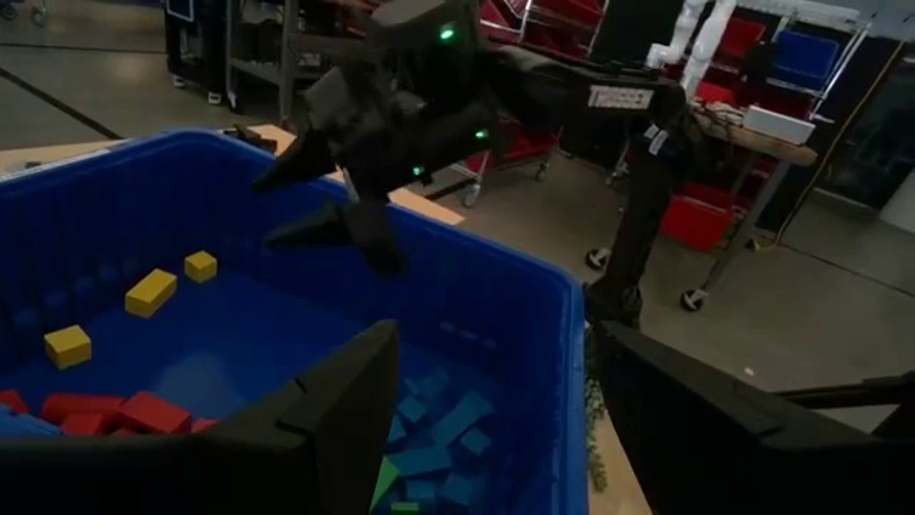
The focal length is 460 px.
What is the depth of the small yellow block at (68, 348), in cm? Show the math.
Physical span ~ 3.9 cm
Edges: (63, 330), (74, 364)
Span in the image = sqrt((74 - 63)**2 + (364 - 330)**2) = 36 px
Depth = focal length * physical span / span in the image = 460 * 3.9 / 36 = 49.8 cm
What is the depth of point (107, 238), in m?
0.534
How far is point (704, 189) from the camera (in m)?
2.674
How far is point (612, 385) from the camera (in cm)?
9.8
